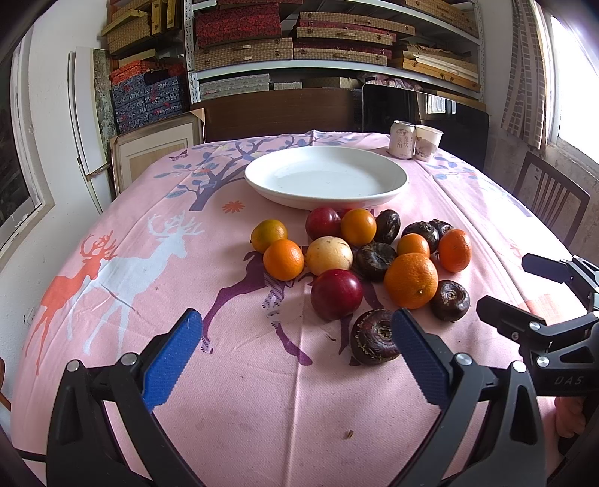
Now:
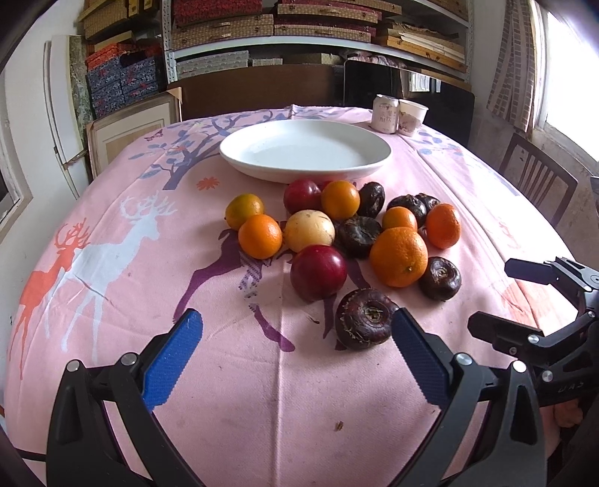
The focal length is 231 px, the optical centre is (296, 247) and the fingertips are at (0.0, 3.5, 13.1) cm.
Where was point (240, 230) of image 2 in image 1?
[265, 253]
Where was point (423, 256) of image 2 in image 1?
[434, 280]
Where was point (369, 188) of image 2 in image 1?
[385, 216]
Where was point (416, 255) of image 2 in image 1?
[427, 279]
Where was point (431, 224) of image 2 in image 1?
[443, 249]
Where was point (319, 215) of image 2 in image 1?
[338, 242]
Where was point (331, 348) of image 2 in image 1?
[345, 363]
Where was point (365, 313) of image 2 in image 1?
[377, 332]
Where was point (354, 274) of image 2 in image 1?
[370, 296]
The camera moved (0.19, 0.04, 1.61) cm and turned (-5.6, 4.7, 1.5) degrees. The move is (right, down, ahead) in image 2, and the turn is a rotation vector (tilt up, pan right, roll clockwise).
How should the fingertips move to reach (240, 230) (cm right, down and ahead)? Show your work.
Same point in image 1: (265, 253)
Lens distortion: small
With the camera's turn undone = (265, 253) rotated by (5.6, -4.7, -1.5) degrees = (245, 231)
Parallax in x = 245 - 240 = 5 px, too small to triangulate
Estimated depth ~ 18.4 cm
Right of the camera = (x - centre x) * depth / focal length = (240 - 296) * 18.4 / 231 = -4.5 cm
Down from the camera = (y - centre y) * depth / focal length = (230 - 247) * 18.4 / 231 = -1.4 cm
From the fingertips = (right, down, depth) - fingertips = (-4.5, -1.4, 18.4) - (0.0, 3.5, 13.1) = (-4.5, -4.9, 5.3) cm
Would the fingertips close on that exact spot? no
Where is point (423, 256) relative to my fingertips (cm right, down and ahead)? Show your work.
Same point in image 1: (434, 280)
Lens distortion: too large to triangulate
Estimated depth ~ 15.4 cm
Right of the camera ~ 9.6 cm
Down from the camera ~ 0.7 cm
From the fingertips = (right, down, depth) - fingertips = (9.6, 0.7, 15.4) - (0.0, 3.5, 13.1) = (9.6, -2.8, 2.3) cm
Would the fingertips close on that exact spot? no
